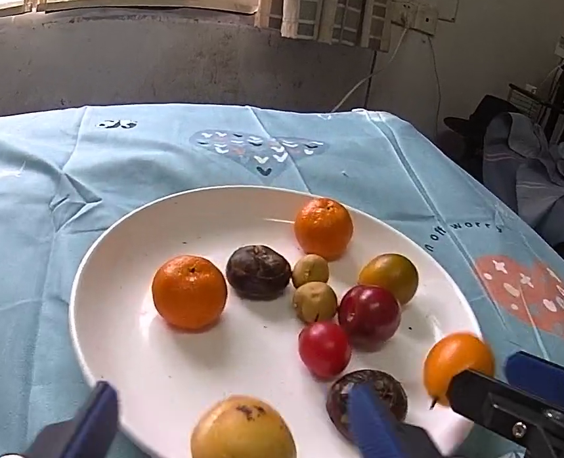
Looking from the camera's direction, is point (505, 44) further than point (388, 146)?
Yes

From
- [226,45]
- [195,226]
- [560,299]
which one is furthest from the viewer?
[226,45]

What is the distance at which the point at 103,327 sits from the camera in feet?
0.65

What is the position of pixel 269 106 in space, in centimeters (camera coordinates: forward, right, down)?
(109.1, -2.9, -34.2)

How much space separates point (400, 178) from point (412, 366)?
26.7 cm

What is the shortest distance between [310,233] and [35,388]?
0.703 feet

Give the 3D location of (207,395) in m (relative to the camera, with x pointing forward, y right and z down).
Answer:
(0.194, -0.038, 0.086)

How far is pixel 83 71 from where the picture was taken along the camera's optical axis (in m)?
0.86

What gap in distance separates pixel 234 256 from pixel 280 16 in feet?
2.59

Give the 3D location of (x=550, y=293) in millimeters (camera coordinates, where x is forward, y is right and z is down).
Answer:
(329, 266, 52)

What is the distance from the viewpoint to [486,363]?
0.17m

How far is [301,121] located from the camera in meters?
0.58

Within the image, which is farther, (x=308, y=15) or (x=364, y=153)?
(x=308, y=15)

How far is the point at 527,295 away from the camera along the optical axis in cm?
31.8

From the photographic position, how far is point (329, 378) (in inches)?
8.39

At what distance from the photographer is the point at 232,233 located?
1.018 ft

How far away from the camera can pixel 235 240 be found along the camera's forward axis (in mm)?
307

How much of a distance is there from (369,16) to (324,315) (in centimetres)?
86.8

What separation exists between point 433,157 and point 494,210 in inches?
4.83

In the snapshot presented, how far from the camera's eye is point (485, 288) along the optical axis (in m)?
0.32

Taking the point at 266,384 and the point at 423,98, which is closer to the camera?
the point at 266,384

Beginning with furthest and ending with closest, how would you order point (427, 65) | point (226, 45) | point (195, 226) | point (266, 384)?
1. point (427, 65)
2. point (226, 45)
3. point (195, 226)
4. point (266, 384)

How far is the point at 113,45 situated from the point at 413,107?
0.89 meters
